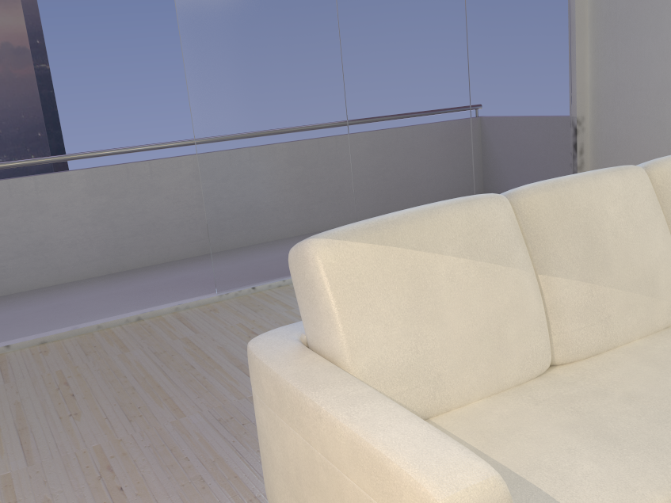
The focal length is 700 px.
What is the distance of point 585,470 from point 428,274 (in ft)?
1.87

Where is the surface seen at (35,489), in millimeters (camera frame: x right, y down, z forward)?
(-968, 770, 2292)

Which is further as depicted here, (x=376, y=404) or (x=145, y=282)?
(x=145, y=282)

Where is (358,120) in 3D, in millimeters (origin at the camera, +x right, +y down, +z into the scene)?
(147, -830, 4468)

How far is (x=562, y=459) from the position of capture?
144 cm

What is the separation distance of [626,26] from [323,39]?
2.29m

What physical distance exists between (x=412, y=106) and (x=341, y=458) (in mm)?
3617

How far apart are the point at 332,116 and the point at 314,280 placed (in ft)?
9.44

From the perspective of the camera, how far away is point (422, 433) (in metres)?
1.23

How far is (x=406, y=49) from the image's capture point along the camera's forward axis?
4.56 meters

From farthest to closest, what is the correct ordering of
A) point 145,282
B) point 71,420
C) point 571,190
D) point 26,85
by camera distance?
1. point 26,85
2. point 145,282
3. point 71,420
4. point 571,190

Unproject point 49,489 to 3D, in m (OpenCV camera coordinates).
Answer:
(-0.92, 0.77, 2.28)

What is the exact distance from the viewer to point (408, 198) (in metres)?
4.75

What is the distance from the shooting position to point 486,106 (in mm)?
4954

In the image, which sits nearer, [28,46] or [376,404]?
[376,404]

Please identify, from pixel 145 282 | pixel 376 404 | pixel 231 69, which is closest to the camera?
pixel 376 404

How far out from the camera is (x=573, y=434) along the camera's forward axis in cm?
153

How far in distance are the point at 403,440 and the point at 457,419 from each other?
1.58ft

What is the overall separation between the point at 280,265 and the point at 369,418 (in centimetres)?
309

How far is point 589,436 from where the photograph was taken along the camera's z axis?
1.51m

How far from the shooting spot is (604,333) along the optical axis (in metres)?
1.95

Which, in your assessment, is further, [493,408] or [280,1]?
[280,1]

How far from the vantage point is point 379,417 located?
1308 millimetres
